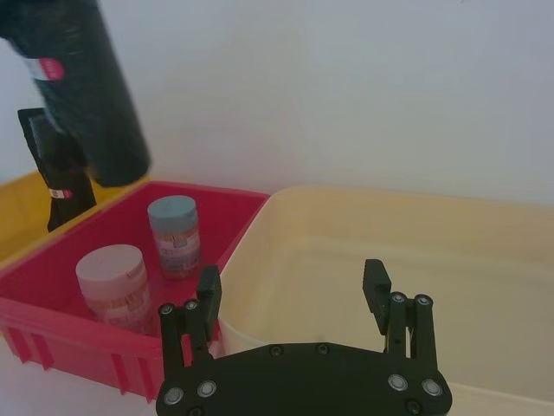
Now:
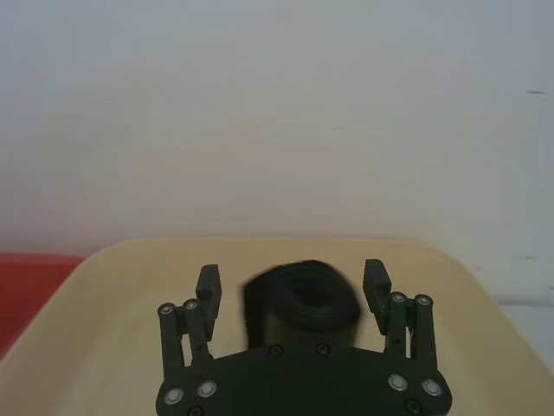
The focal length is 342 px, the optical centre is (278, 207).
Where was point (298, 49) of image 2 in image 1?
[473, 29]
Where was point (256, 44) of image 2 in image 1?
[437, 26]
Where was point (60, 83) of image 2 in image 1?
[272, 61]
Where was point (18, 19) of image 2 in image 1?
[255, 16]
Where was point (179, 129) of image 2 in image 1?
[357, 98]
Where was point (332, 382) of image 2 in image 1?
on the gripper
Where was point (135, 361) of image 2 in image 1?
[306, 278]
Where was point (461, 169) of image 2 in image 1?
out of view
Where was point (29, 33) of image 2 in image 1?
[260, 25]
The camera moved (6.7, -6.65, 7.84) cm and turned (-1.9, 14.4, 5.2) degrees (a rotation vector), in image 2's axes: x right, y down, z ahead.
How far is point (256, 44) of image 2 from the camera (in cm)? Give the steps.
Match in image 1: (437, 26)
Lens distortion: small
Without the rotation = (437, 26) rotated by (1.9, -14.4, -5.2) degrees = (328, 16)
Disparity in x = 328 - 256 = 72 px
Pixels from centre = 328 - 278 = 50 px
Depth = (focal length × move right - pixels from centre × move ahead) / disparity = (342 × 6.7 - 50 × 7.84) / 72 = (2291.4 - 392) / 72 = 1899.4 / 72 = 26.4 cm
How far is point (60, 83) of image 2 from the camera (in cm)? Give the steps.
Match in image 1: (272, 61)
Lens distortion: small
Without the rotation = (272, 61) rotated by (1.9, -14.4, -5.2) degrees = (168, 46)
Disparity in x = 168 - 60 = 108 px
Pixels from centre = 168 - 278 = -110 px
Depth = (focal length × move right - pixels from centre × move ahead) / disparity = (342 × 6.7 - (-110) × 7.84) / 108 = (2291.4 - (-862.4)) / 108 = 3153.8 / 108 = 29.2 cm
